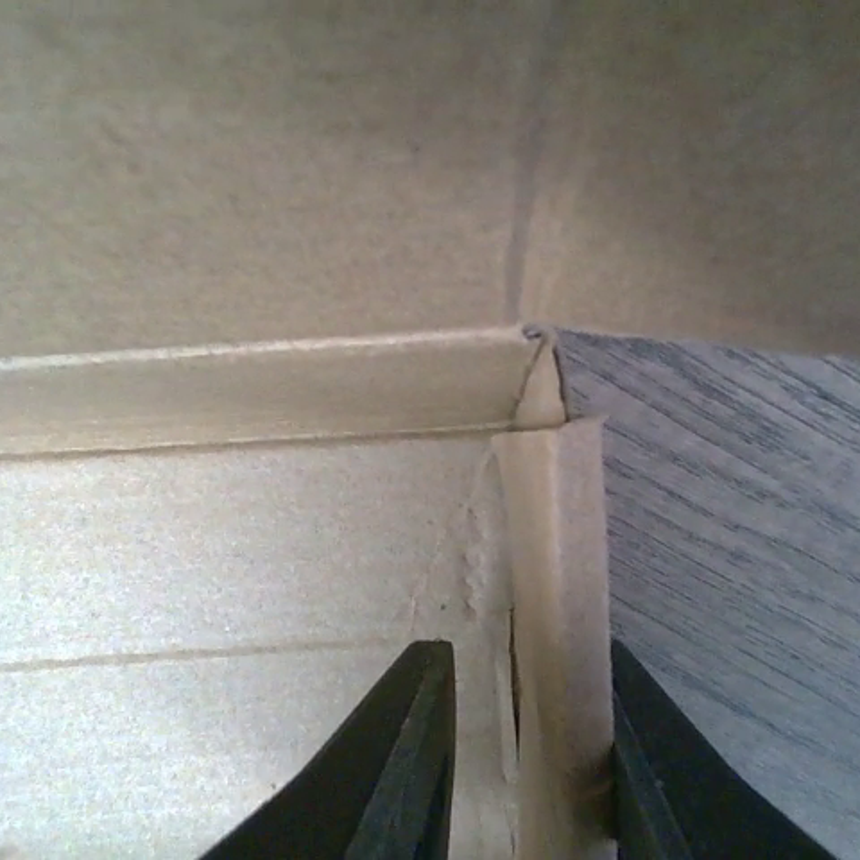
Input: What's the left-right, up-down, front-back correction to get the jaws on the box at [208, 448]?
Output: left 52 mm; up 19 mm; forward 33 mm
